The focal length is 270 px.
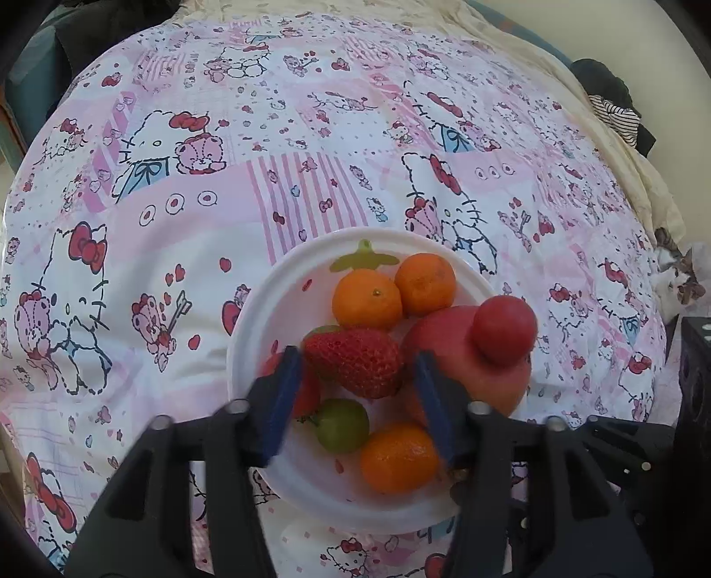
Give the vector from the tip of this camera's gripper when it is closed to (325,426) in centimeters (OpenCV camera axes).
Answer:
(-1.6, 3.9, -0.1)

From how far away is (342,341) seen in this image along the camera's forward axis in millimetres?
119

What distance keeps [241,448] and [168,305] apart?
0.120 metres

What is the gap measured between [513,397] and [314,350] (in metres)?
0.102

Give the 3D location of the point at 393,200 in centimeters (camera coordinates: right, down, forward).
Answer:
(3.1, -7.1, 22.2)

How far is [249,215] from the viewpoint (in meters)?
0.167

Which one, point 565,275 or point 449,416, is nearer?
point 449,416

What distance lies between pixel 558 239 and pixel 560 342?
12.7 cm

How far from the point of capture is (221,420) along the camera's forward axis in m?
0.068

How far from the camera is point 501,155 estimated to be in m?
0.287

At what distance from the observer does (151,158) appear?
0.533 ft

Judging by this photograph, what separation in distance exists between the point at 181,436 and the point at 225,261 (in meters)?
0.113

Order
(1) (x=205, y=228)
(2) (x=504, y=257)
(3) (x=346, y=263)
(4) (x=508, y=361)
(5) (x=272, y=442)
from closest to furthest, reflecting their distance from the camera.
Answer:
(5) (x=272, y=442) → (4) (x=508, y=361) → (1) (x=205, y=228) → (3) (x=346, y=263) → (2) (x=504, y=257)

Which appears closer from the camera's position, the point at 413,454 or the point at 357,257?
the point at 413,454

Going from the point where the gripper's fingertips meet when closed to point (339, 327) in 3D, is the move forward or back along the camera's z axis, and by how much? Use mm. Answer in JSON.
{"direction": "forward", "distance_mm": 38}

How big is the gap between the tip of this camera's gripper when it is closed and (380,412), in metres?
0.045

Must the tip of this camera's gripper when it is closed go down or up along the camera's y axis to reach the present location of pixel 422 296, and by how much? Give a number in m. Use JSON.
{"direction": "up", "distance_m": 0.028}

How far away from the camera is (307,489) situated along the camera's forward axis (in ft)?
0.367

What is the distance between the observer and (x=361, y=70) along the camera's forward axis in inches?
11.87

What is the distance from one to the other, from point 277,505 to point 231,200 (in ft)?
0.649

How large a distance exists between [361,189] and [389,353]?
147 mm

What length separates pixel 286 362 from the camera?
0.103m

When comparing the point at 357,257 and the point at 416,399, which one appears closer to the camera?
the point at 416,399

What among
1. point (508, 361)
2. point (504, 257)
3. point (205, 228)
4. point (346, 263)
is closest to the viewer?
point (508, 361)

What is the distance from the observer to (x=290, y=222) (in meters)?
0.179

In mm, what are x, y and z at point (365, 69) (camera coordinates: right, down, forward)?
(12, -310, 304)

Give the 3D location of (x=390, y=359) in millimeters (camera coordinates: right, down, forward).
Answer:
(14, 32, 114)
